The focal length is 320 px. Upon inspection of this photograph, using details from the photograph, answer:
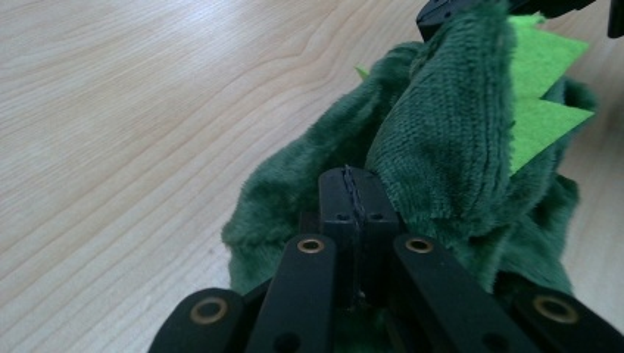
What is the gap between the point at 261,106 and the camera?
0.19 metres

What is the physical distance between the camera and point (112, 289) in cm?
14.0

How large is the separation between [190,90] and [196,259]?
10.1 centimetres

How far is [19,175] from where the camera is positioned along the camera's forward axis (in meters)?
0.16

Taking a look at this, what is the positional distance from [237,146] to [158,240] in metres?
0.06

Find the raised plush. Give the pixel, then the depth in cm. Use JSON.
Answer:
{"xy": [442, 133], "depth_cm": 9.0}

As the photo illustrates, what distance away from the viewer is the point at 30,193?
6.09 inches

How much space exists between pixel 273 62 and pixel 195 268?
0.13 metres

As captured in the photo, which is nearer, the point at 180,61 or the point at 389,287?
the point at 389,287

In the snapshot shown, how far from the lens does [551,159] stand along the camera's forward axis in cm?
9.4

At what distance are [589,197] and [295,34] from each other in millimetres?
211

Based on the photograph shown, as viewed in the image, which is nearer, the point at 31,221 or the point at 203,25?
the point at 31,221

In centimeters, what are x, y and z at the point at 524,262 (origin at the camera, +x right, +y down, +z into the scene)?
(6.6, 2.7, 9.8)

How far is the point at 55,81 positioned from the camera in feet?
0.60

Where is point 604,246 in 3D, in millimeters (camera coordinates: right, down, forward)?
(161, 38, 175)

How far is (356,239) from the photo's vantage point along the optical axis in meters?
0.08

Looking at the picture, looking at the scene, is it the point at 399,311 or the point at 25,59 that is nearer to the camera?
the point at 399,311

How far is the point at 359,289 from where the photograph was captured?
3.27 inches
